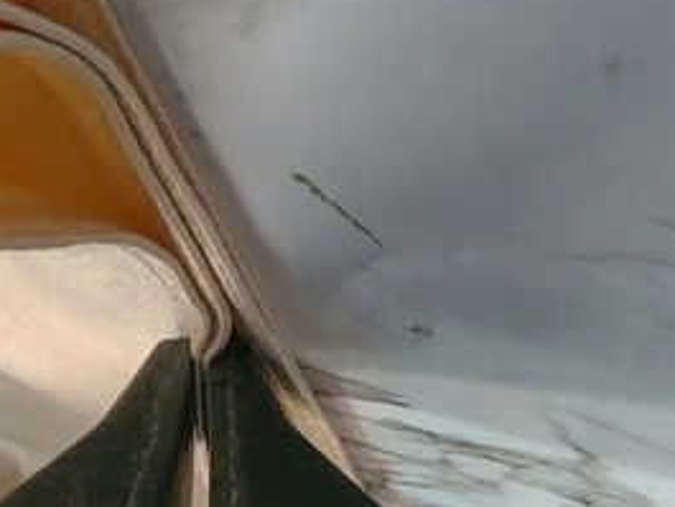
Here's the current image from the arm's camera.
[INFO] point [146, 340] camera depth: 5.6 in
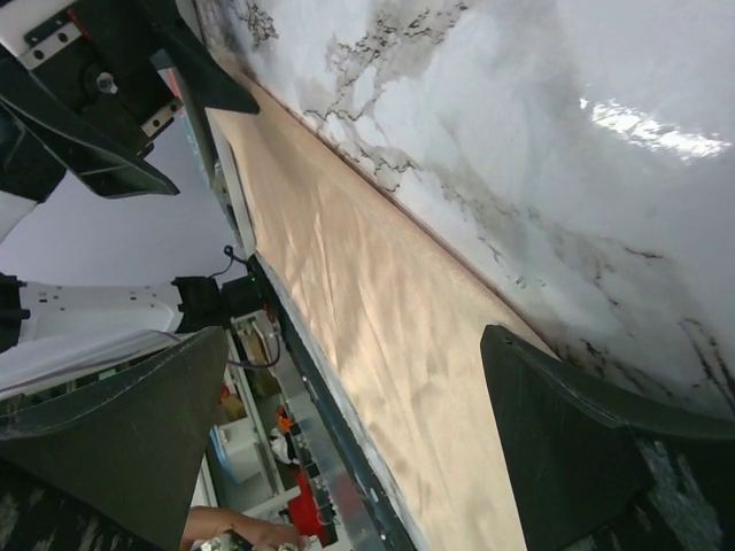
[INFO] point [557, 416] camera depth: 3.5 in
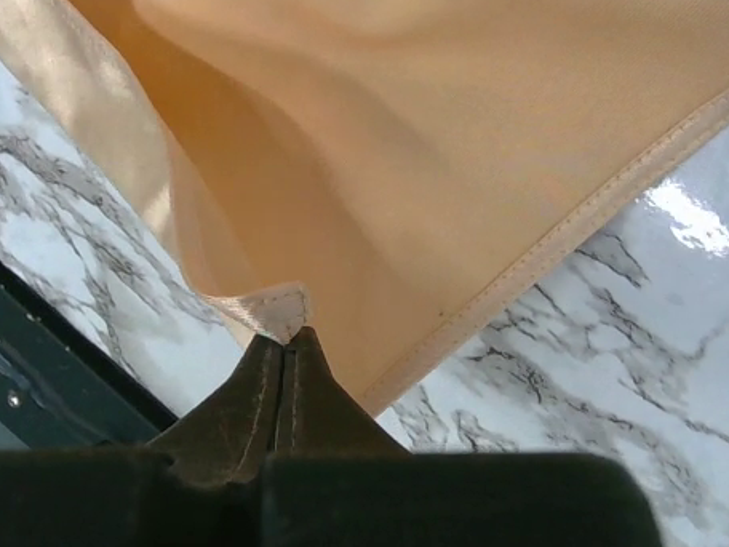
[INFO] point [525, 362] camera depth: 7.9 in
